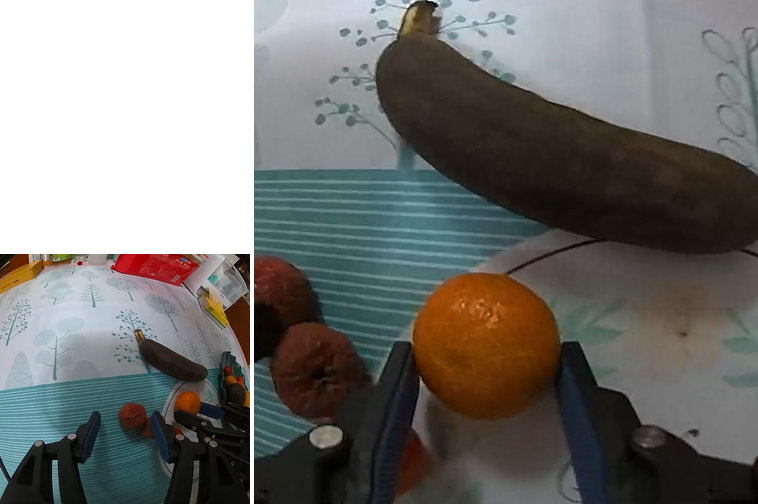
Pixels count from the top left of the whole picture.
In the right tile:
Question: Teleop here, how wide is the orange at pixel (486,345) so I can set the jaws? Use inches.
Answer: That'd be about 1.5 inches.

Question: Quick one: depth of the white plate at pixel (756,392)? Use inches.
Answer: The white plate at pixel (756,392) sits about 4.5 inches away.

